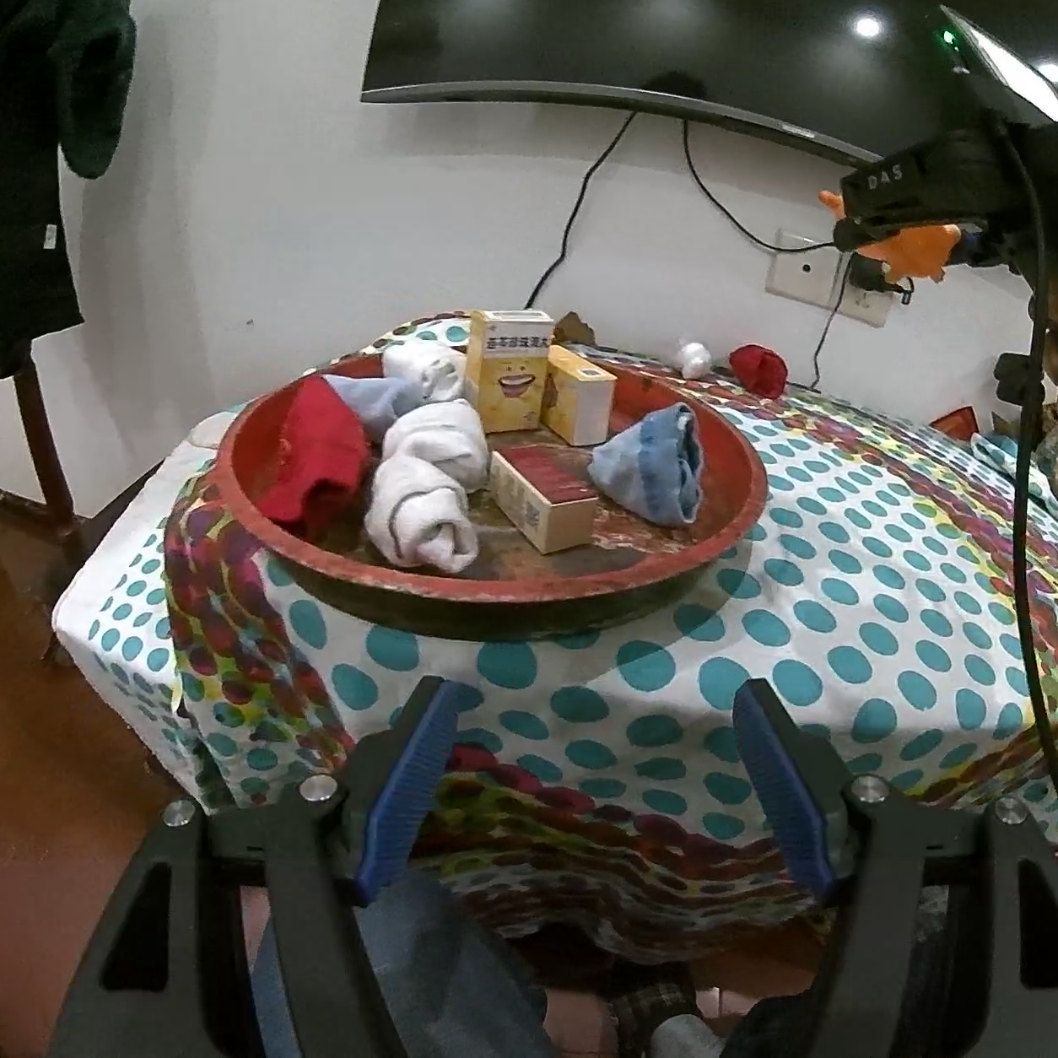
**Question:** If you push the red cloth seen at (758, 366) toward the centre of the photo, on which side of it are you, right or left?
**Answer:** Right

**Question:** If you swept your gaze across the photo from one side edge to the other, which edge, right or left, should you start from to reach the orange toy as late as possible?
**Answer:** Left

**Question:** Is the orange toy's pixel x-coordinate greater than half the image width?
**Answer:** Yes

